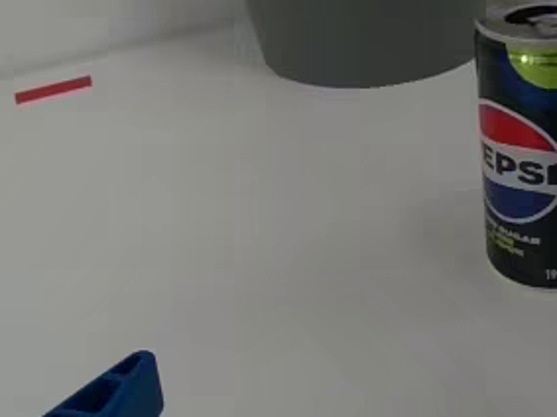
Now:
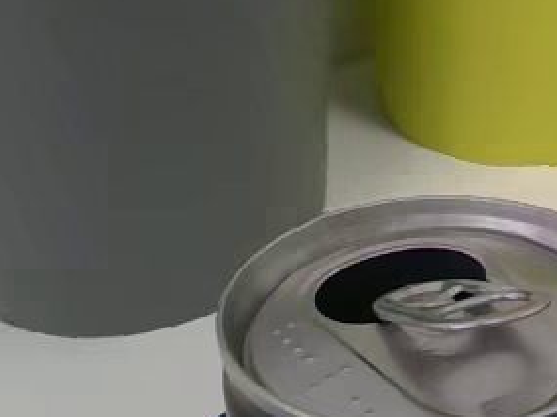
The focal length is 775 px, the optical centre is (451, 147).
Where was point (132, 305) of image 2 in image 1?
[380, 66]
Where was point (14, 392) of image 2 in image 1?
[315, 106]
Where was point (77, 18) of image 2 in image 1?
out of view
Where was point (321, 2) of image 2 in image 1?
out of view
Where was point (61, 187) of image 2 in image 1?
out of view
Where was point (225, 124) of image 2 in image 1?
out of view
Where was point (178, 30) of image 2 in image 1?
out of view
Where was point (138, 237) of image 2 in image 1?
[389, 15]
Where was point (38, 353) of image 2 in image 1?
[323, 92]
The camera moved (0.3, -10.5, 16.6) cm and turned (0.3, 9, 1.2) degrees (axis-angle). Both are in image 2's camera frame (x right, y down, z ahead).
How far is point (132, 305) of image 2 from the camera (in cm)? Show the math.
Same point in image 1: (380, 66)
Lens distortion: small
With the camera's turn undone = (380, 66) rotated by (-0.3, -9, -1.2) degrees = (253, 71)
Disparity in y = 71 - 305 = -234 px
Pixels from centre = 71 - 147 = -76 px
Depth = (focal length * move down - pixels from centre * move ahead) / disparity = (775 * (-10.5) - (-76) * 16.6) / (-234) = (-8137.5 - (-1261.6)) / (-234) = -6875.9 / (-234) = 29.4 cm
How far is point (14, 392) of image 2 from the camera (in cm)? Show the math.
Same point in image 1: (315, 106)
Lens distortion: small
With the camera's turn undone = (315, 106) rotated by (-0.3, -9, -1.2) degrees = (184, 113)
Disparity in y = 113 - 392 = -279 px
Pixels from centre = 113 - 147 = -34 px
Depth = (focal length * move down - pixels from centre * move ahead) / disparity = (775 * (-10.5) - (-34) * 16.6) / (-279) = (-8137.5 - (-564.4)) / (-279) = -7573.1 / (-279) = 27.1 cm
